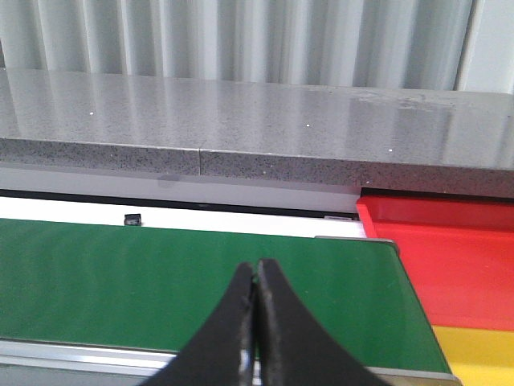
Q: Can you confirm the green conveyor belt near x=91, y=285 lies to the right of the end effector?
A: no
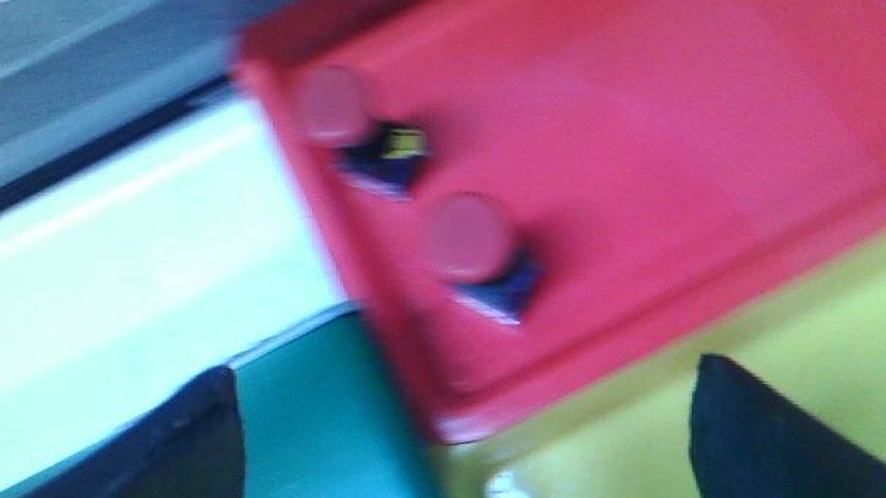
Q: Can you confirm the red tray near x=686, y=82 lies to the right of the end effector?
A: yes
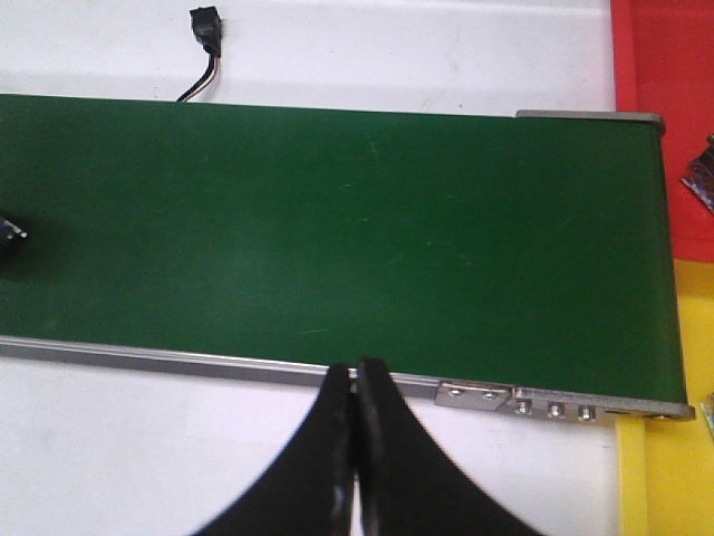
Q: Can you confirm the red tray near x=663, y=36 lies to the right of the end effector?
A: yes
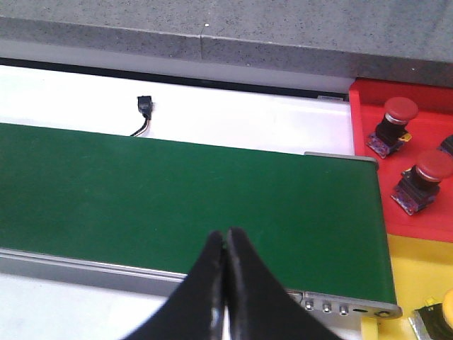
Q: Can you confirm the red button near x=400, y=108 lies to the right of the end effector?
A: yes
